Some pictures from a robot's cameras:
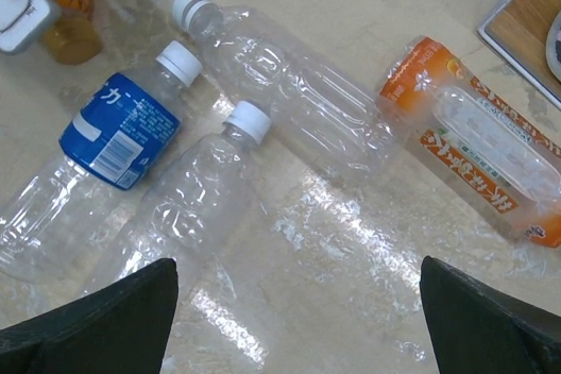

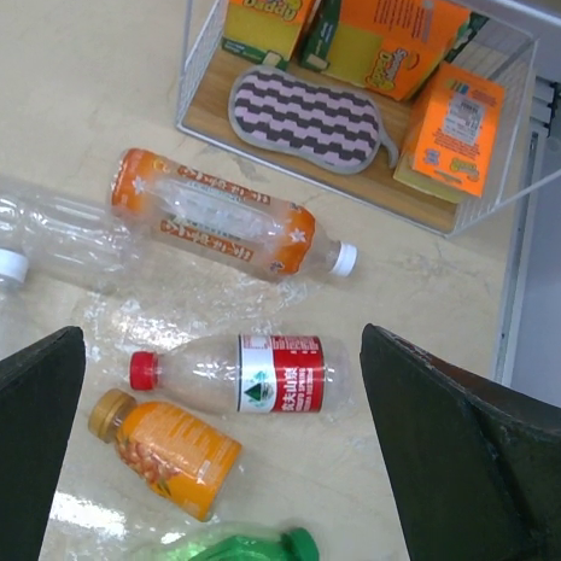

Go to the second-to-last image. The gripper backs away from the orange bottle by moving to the left.
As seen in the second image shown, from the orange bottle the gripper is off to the right.
